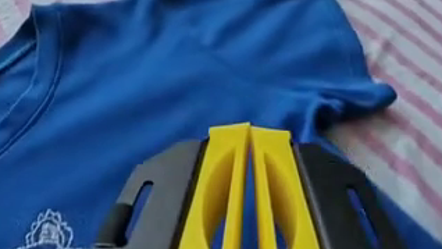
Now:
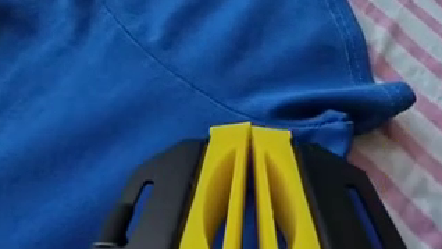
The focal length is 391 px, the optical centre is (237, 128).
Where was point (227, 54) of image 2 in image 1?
[260, 55]
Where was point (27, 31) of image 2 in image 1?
[111, 33]
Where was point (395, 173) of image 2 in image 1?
[385, 139]
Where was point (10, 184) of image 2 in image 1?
[100, 129]
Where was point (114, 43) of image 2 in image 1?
[179, 45]
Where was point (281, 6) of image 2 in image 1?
[300, 26]
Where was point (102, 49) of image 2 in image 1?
[169, 48]
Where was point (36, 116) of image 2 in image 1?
[121, 87]
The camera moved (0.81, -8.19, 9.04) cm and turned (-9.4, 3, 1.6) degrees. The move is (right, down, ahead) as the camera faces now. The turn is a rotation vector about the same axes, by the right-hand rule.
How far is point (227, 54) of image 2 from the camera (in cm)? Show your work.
Same point in image 1: (260, 55)
Lens distortion: small
Without the rotation = (260, 55) rotated by (9.4, -3, -1.6) degrees = (237, -14)
Shift in y = -14 - 54 = -68 px
Pixels from centre = -14 - 128 = -142 px
Depth = (focal length * move down - pixels from centre * move ahead) / shift = (391 * (-8.19) - (-142) * 9.04) / (-68) = (-3202.29 - (-1283.68)) / (-68) = -1918.61 / (-68) = 28.2 cm
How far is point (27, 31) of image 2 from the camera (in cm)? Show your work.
Same point in image 1: (111, 33)
Lens distortion: too large to triangulate
Estimated depth: about 27.1 cm
